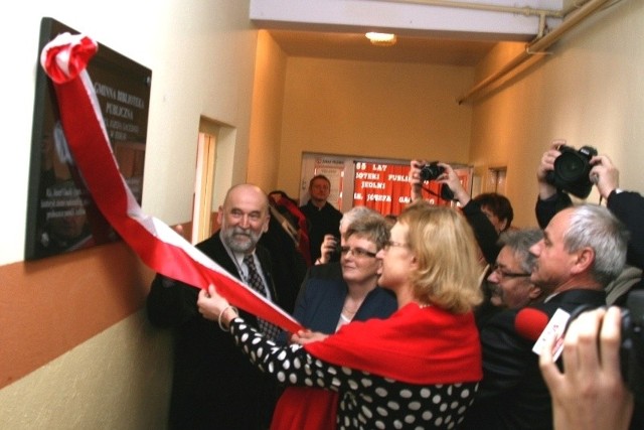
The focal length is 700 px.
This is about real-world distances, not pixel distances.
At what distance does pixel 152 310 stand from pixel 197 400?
1.38ft

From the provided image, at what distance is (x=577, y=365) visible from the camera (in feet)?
2.50

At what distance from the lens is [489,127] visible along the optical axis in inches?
267

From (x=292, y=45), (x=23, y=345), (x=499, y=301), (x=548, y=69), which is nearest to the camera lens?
(x=23, y=345)

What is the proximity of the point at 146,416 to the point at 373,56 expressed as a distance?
5.85 meters

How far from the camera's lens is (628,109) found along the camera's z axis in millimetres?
3129

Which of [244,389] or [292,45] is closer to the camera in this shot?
[244,389]

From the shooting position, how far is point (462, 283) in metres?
1.74

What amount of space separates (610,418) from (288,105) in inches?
296

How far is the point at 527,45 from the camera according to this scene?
15.2 ft

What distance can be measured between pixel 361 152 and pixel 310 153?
0.61 meters

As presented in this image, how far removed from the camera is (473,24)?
447cm

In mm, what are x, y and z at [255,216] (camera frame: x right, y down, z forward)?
(-265, 4, 2775)

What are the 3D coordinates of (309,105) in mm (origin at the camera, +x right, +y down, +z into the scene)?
(-145, -1266, 8094)

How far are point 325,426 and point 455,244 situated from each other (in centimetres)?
65

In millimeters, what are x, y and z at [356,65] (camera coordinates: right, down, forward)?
(400, -1717, 8086)

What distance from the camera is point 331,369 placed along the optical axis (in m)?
1.74

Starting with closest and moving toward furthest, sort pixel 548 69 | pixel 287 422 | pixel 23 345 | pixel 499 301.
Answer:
1. pixel 23 345
2. pixel 287 422
3. pixel 499 301
4. pixel 548 69

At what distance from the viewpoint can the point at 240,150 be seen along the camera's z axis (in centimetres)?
435

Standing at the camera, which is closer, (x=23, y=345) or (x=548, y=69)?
(x=23, y=345)

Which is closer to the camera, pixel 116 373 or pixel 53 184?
pixel 53 184

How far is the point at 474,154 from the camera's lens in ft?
25.0

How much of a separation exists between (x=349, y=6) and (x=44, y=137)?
10.3 feet
